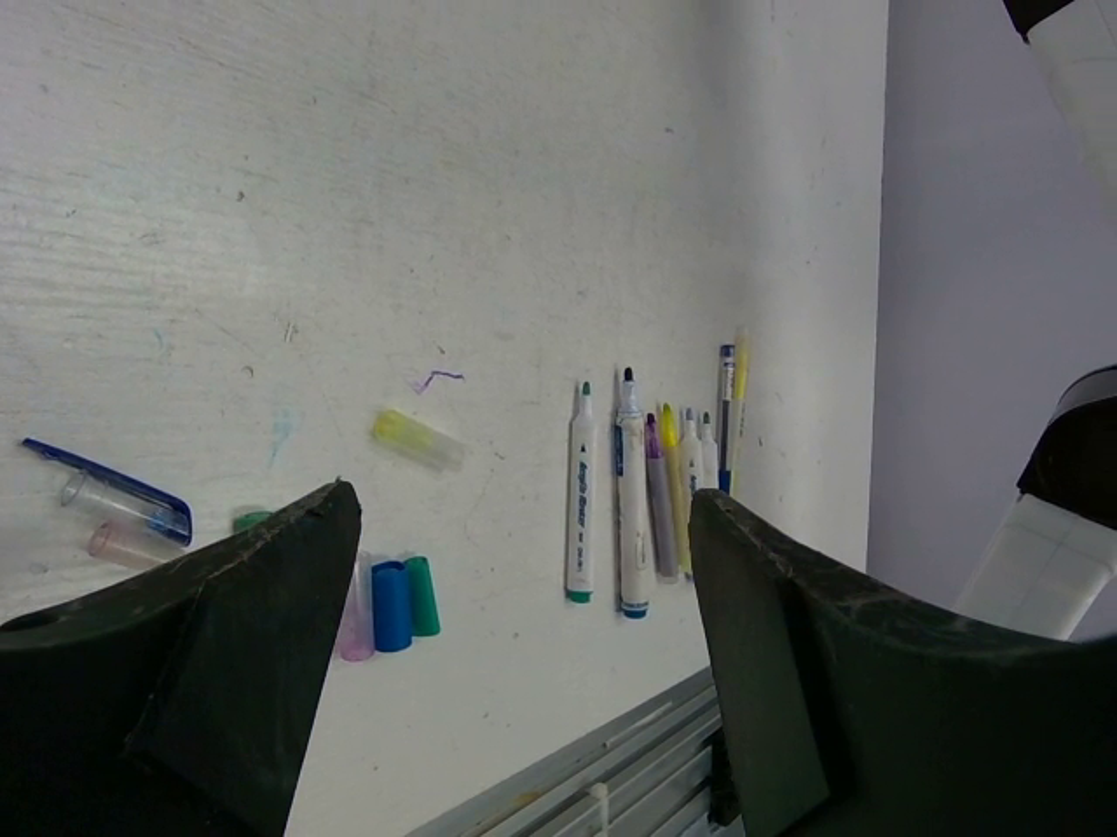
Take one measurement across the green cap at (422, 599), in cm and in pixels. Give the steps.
Actual size ≈ 3.2 cm
Endpoints: (418, 556), (427, 636)
Apparent size = √((427 − 418)² + (636 − 556)²) = 81 px
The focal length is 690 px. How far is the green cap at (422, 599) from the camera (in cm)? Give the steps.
Depth = focal length × actual size / apparent size = 690 × 3.2 / 81 = 27.3 cm
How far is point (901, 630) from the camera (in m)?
0.071
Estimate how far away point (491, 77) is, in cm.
29.4
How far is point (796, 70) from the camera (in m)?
0.529
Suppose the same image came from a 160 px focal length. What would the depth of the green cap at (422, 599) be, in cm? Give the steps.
Depth = focal length × actual size / apparent size = 160 × 3.2 / 81 = 6.3 cm
